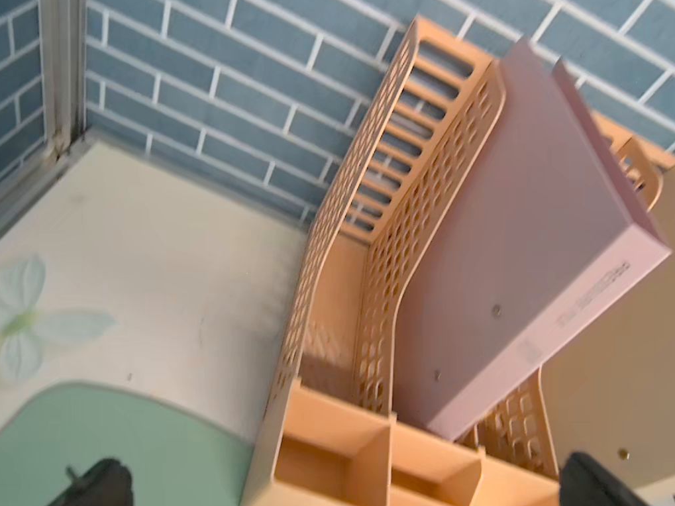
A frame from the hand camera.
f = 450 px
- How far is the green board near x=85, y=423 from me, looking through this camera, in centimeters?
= 35.0
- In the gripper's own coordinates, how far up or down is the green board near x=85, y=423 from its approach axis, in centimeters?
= down by 22.2
